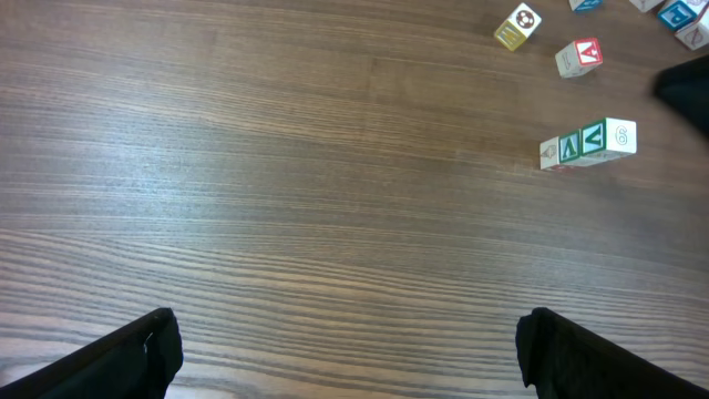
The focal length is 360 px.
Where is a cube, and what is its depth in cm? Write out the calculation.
Pixel: (579, 59)
Edge pixels: (573, 42), (584, 74)
Apparent size = √((584 − 573)² + (74 − 42)²) = 34 px
True size ≈ 3.8 cm
Distance = focal length × true size / apparent size = 360 × 3.8 / 34 = 40.2 cm
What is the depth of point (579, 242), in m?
0.395
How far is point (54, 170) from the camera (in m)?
0.332
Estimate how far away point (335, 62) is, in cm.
38.3
